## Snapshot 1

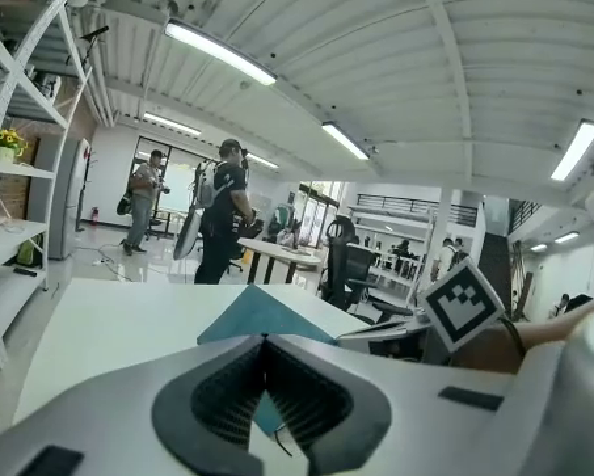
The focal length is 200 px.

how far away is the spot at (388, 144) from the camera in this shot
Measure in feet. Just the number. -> 10.4
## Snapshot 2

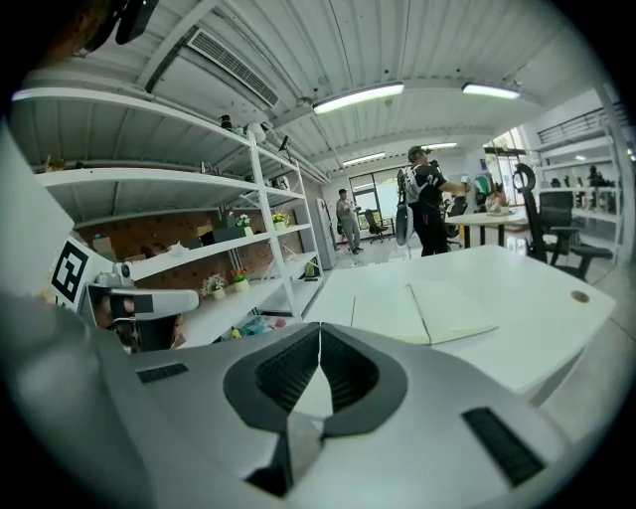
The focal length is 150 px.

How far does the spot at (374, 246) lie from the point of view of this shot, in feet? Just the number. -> 13.8
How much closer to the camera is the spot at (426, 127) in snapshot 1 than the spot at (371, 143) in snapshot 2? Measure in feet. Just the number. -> 2.6
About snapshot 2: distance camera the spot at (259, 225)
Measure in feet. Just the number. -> 6.7
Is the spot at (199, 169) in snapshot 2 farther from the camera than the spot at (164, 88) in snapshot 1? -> Nope.
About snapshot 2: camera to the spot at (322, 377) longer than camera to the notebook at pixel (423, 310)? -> Nope.
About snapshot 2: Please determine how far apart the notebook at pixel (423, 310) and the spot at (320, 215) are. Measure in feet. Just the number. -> 9.1
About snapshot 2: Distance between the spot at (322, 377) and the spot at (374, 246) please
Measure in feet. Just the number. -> 14.2
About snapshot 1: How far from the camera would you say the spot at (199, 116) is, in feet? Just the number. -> 10.3
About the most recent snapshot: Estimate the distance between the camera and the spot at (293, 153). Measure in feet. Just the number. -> 8.8
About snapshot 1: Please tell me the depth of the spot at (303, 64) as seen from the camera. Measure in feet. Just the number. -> 6.1
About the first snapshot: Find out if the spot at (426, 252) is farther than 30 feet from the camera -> Nope.
